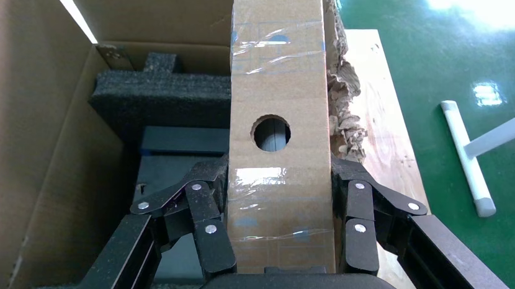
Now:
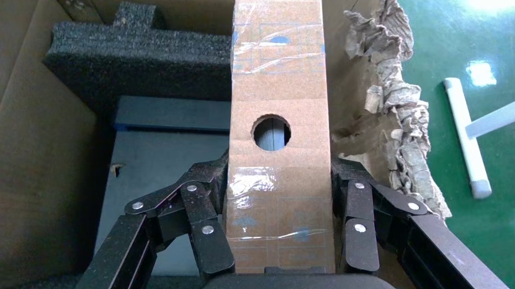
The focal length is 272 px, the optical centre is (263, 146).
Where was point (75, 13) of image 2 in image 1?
[113, 63]
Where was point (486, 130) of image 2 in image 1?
[485, 149]
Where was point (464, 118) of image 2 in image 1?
[463, 138]
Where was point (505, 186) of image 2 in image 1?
[510, 204]
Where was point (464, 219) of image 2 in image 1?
[470, 238]
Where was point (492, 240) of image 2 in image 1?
[502, 260]
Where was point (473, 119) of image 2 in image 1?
[472, 139]
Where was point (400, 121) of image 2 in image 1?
[345, 140]
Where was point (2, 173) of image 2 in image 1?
[58, 189]
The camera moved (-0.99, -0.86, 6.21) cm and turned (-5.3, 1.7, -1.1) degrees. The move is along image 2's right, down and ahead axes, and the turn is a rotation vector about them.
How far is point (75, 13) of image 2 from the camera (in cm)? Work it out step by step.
Match in image 1: (113, 63)
Lens distortion: small
With the camera's turn undone = (113, 63) rotated by (5.3, -1.7, 1.1) degrees = (99, 30)
Disparity in x = 99 - 75 = 24 px
Pixels from centre = 99 - 263 = -164 px
Depth = (focal length × move right - pixels from centre × move ahead) / disparity = (272 × (-0.99) - (-164) × 6.21) / 24 = (-269.28 - (-1018.44)) / 24 = 749.16 / 24 = 31.2 cm
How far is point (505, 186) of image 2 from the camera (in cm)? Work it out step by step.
Match in image 1: (510, 204)
Lens distortion: small
With the camera's turn undone = (510, 204) rotated by (5.3, -1.7, 1.1) degrees = (491, 181)
Disparity in x = 491 - 505 = -14 px
Pixels from centre = 491 - 263 = 228 px
Depth = (focal length × move right - pixels from centre × move ahead) / disparity = (272 × (-0.99) - 228 × 6.21) / (-14) = (-269.28 - 1415.88) / (-14) = -1685.16 / (-14) = 120.4 cm
